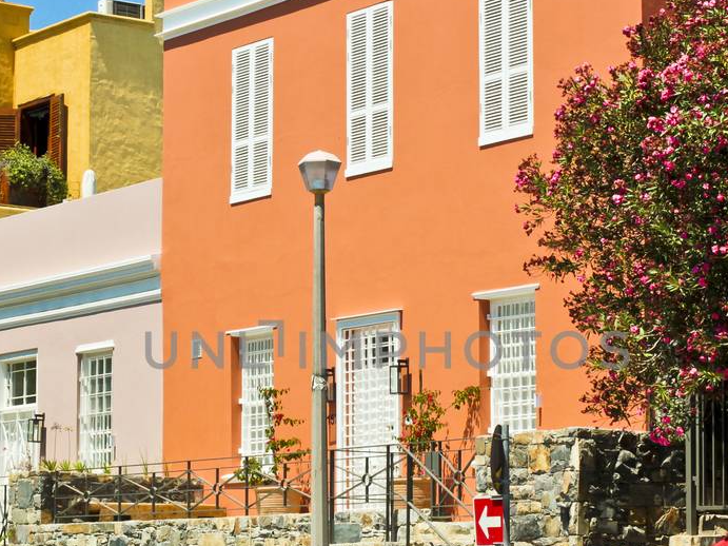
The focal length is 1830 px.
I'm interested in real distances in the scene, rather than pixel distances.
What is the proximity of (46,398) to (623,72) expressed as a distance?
14.1m

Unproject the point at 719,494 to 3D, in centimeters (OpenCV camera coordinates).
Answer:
(361, 225, 1847)

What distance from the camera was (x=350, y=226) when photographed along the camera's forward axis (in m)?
24.1

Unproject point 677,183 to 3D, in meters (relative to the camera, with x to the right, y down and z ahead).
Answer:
(2.95, -0.83, 17.17)

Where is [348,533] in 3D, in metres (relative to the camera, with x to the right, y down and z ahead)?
(-0.17, 2.82, 19.67)

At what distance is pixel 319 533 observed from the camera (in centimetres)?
1611

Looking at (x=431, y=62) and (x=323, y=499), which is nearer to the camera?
(x=323, y=499)

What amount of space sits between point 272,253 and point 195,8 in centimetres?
413

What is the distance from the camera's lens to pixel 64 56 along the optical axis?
3850cm

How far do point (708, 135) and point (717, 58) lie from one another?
0.95 metres

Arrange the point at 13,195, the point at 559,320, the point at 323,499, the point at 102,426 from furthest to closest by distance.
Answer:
the point at 13,195 > the point at 102,426 > the point at 559,320 > the point at 323,499

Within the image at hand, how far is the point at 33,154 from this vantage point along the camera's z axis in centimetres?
3830

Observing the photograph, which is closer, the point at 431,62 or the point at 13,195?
the point at 431,62

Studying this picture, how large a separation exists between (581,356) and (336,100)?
5.59 metres

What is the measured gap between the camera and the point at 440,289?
2277 centimetres

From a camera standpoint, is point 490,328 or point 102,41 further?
point 102,41

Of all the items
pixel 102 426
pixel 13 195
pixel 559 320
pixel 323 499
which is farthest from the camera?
pixel 13 195

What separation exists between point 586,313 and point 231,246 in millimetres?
8301

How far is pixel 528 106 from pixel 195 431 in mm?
7280

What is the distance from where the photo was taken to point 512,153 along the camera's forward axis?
22.1m

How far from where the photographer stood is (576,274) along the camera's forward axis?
20319 millimetres

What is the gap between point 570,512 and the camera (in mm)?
17481

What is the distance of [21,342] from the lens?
30.2m
